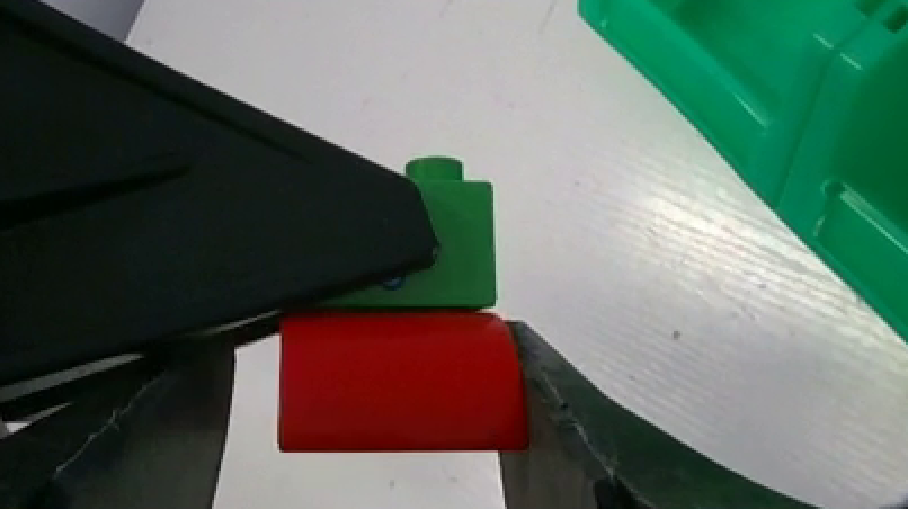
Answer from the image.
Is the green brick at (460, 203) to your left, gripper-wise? No
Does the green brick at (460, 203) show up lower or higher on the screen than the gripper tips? Higher
